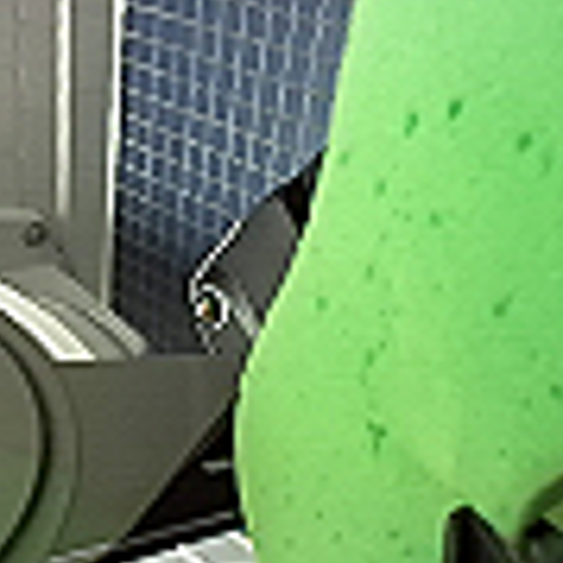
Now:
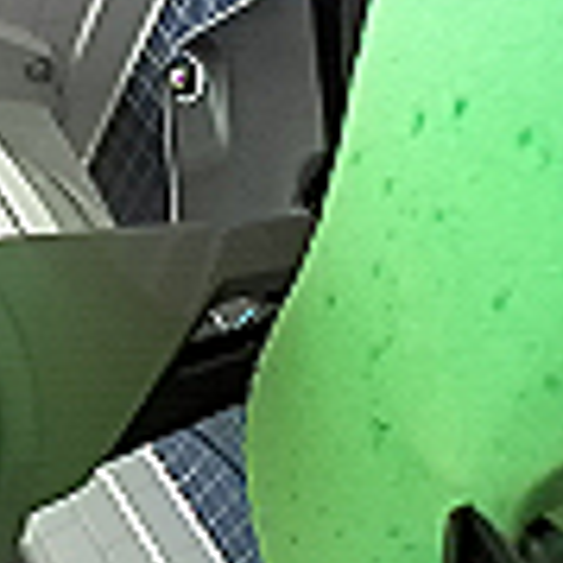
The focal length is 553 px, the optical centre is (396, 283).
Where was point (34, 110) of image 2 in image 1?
[44, 270]
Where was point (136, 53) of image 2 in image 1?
[111, 193]
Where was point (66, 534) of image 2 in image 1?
out of view
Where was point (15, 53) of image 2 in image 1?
[11, 229]
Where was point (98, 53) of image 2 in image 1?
[80, 205]
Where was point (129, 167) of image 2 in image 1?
[140, 290]
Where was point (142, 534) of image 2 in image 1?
out of view
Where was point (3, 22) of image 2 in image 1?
out of view
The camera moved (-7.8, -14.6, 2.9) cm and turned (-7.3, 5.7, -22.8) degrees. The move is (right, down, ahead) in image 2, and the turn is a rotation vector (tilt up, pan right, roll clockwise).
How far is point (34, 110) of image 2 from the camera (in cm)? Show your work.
In image 1: (44, 270)
Lens distortion: small
Corrected for the turn = (44, 270) rotated by (7.3, -5.7, 22.8) degrees = (2, 36)
Parallax in y = 36 - 110 = -74 px
Pixels from centre = 36 - 283 = -247 px
Depth = (focal length × move down - pixels from centre × move ahead) / parallax = (553 × (-14.6) - (-247) × 2.9) / (-74) = (-8073.8 - (-716.3)) / (-74) = -7357.5 / (-74) = 99.4 cm
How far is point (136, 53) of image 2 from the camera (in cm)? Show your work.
In image 1: (111, 193)
Lens distortion: small
Corrected for the turn = (111, 193) rotated by (7.3, -5.7, 22.8) degrees = (103, -14)
Parallax in y = -14 - 53 = -67 px
Pixels from centre = -14 - 283 = -297 px
Depth = (focal length × move down - pixels from centre × move ahead) / parallax = (553 × (-14.6) - (-297) × 2.9) / (-67) = (-8073.8 - (-861.3)) / (-67) = -7212.5 / (-67) = 107.6 cm
